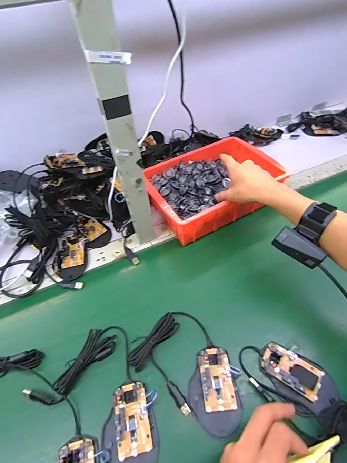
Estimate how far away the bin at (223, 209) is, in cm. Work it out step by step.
Edge pixels: (158, 212), (271, 157)
Real span ≈ 30.0 cm
Span in pixels = √((271 − 158)² + (212 − 157)²) = 126 px
Focal length ≈ 240 px
Distance = focal length × real span ÷ span in pixels = 240 × 30.0 ÷ 126 = 57.1 cm
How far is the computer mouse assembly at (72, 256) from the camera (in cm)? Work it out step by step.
Edge pixels: (70, 237), (70, 281)
Real span ≈ 9.6 cm
Span in pixels = 281 − 237 = 44 px
Distance = focal length × real span ÷ span in pixels = 240 × 9.6 ÷ 44 = 52.4 cm
